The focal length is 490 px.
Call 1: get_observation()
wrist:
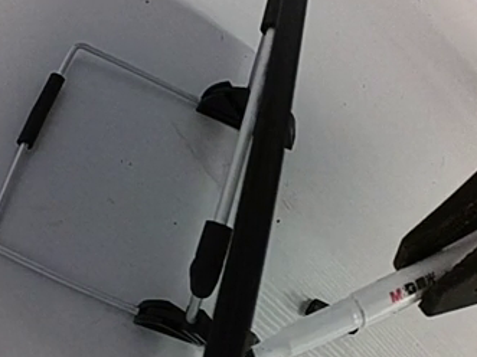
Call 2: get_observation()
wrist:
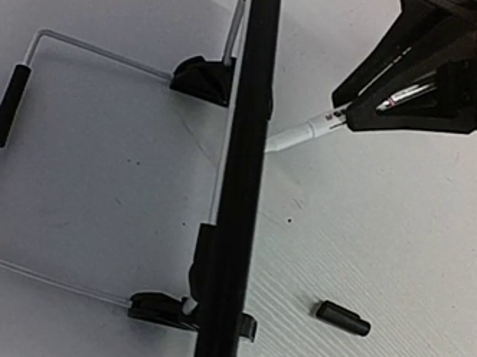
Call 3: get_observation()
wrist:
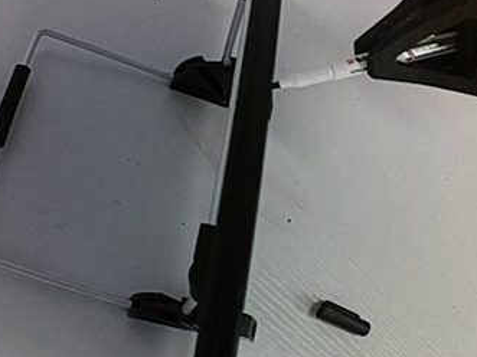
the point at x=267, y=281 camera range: 313 millimetres
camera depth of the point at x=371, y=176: 385 millimetres
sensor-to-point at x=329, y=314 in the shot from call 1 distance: 129 millimetres
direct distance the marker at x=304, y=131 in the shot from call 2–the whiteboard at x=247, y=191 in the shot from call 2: 182 millimetres
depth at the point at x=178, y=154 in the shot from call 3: 318 millimetres
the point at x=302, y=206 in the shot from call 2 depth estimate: 345 millimetres
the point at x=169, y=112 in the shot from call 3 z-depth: 327 millimetres
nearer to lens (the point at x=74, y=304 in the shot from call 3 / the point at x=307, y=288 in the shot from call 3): The point at x=74, y=304 in the shot from call 3
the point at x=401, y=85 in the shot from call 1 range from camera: 480 millimetres
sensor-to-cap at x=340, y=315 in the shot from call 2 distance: 319 millimetres
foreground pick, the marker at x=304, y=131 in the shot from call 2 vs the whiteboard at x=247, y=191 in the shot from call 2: The whiteboard
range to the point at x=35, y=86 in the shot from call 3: 291 millimetres
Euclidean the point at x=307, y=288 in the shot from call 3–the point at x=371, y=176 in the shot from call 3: 114 millimetres
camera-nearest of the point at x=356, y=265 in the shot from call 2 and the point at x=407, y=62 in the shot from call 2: The point at x=407, y=62 in the shot from call 2
